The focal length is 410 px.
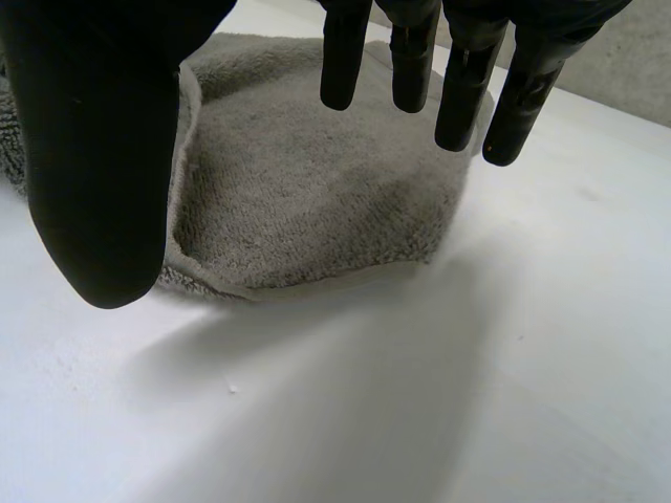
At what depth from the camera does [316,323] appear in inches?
10.09

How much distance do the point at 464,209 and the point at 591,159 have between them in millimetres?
184

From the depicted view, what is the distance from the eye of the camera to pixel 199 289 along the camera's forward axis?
10.24 inches

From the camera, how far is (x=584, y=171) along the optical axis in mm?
412

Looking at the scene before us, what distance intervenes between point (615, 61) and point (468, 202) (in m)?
0.356

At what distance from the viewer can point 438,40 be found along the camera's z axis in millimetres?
655

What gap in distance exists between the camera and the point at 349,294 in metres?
0.274

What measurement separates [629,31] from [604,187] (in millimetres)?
255

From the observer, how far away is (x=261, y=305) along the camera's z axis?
26.1 cm

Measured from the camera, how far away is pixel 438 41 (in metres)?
0.656

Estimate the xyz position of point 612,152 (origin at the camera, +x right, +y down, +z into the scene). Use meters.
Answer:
(0.304, -0.104, 0.443)

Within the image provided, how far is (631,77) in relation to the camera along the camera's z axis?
0.518 meters

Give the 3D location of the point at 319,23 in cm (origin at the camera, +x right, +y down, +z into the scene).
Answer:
(-2.1, -37.0, 67.6)

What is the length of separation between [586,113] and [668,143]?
3.66 inches

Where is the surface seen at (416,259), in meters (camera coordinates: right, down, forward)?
(0.062, 0.008, 0.302)

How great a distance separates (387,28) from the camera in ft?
2.282
